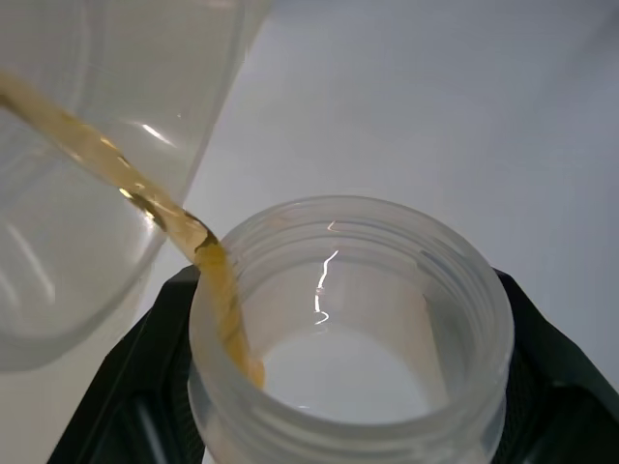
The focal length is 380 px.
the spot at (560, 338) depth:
69 millimeters
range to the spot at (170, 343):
65 millimeters
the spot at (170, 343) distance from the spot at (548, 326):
69 millimeters
